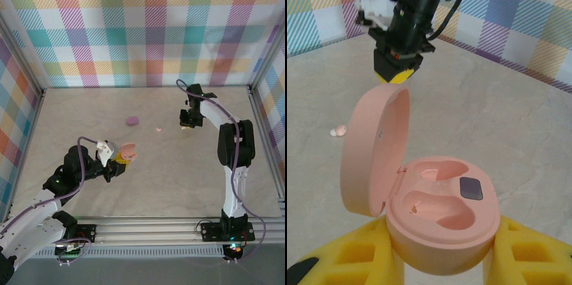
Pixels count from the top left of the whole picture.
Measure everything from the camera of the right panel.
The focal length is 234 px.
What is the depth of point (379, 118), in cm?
6.3
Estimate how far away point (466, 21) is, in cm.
74.6
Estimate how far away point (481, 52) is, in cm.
77.6
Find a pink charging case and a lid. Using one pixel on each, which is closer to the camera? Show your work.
Pink charging case: pixel (442, 205), depth ≈ 8.3 cm
Lid: pixel (370, 154), depth ≈ 5.7 cm
Comparison: 5.7 < 8.3
Closer to the camera: lid
